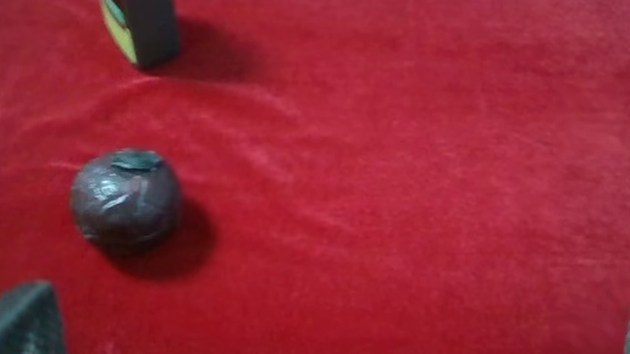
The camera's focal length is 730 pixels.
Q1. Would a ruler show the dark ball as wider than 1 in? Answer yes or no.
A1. yes

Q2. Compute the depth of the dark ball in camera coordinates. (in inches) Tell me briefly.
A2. It's about 15.1 in away.

